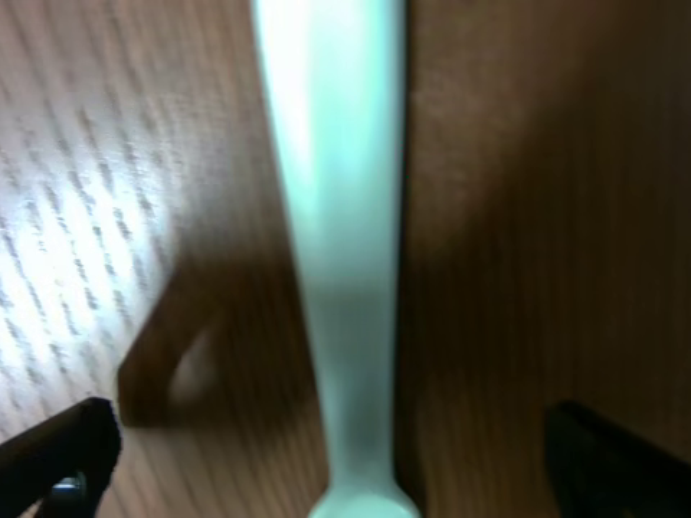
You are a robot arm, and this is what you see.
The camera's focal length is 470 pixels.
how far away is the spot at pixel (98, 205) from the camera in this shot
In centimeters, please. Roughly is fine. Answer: approx. 8 centimeters
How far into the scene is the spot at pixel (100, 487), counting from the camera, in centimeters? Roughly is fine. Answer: approx. 9 centimeters
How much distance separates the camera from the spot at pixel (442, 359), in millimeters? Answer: approx. 98 millimeters
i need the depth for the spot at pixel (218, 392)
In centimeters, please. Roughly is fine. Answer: approx. 10 centimeters
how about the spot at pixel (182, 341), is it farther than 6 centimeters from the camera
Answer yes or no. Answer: yes
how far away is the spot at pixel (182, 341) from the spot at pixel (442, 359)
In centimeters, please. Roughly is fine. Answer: approx. 5 centimeters
